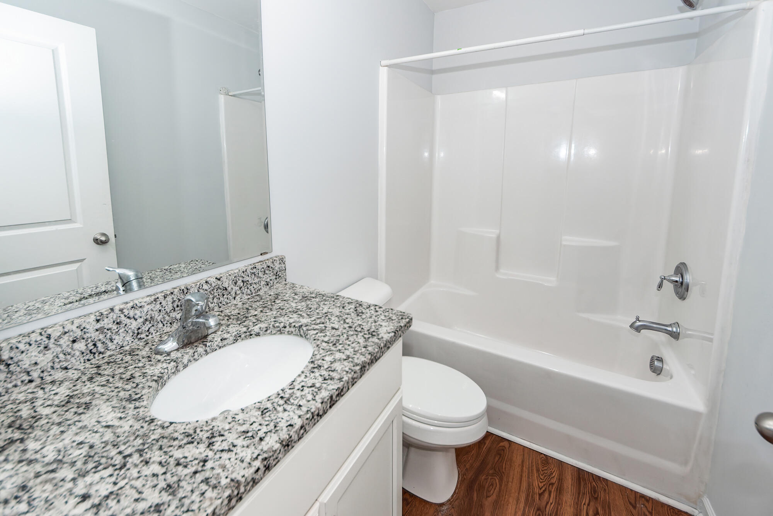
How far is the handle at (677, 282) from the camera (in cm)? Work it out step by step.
Endpoints: (680, 262), (680, 300)
True size ~ 18.7 cm
Size in the image = 300 - 262 = 38 px
Focal length ~ 260 px
Distance = focal length * true size / size in the image = 260 * 18.7 / 38 = 127.9 cm
